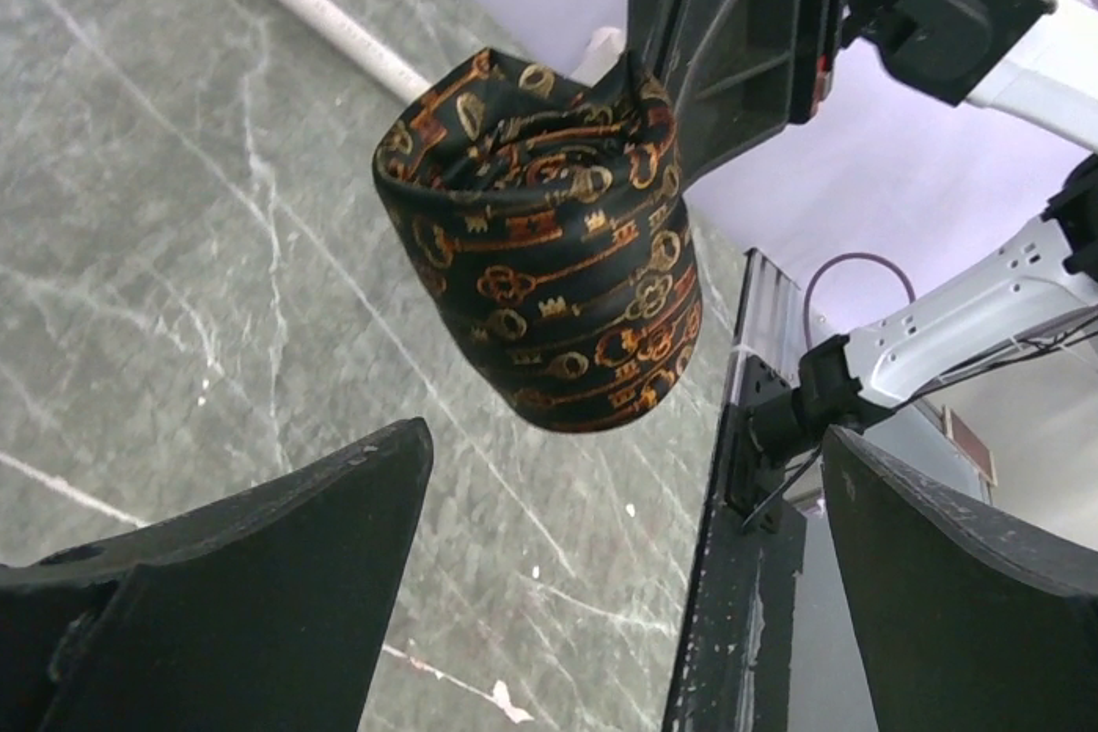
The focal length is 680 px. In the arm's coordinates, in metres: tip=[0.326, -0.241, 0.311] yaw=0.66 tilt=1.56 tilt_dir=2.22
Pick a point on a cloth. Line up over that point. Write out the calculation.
Cloth: pixel (549, 267)
Spot straight below the gripper: (258, 681)
Gap right in the image ≈ -0.033 m (as if seen from straight overhead; perspective puts the point's pixel right of the landing spot)
Gap up in the image ≈ 0.017 m
Image right, in the arm's axes = (cos(yaw), sin(yaw)) = (cos(0.66), sin(0.66)) = (0.790, 0.613)
Image up, in the arm's axes = (-sin(yaw), cos(yaw)) = (-0.613, 0.790)
Move = gap right · image right + gap up · image up = -0.033 · (0.790, 0.613) + 0.017 · (-0.613, 0.790) = (-0.036, -0.007) m
Goal = tip + move = (0.326, -0.241) + (-0.036, -0.007) = (0.290, -0.248) m
Distance to move = √((-0.036)² + (-0.007)²) = 0.037 m
Lined up to begin with (within 0.02 m)? 0.037 ≥ 0.02, so no
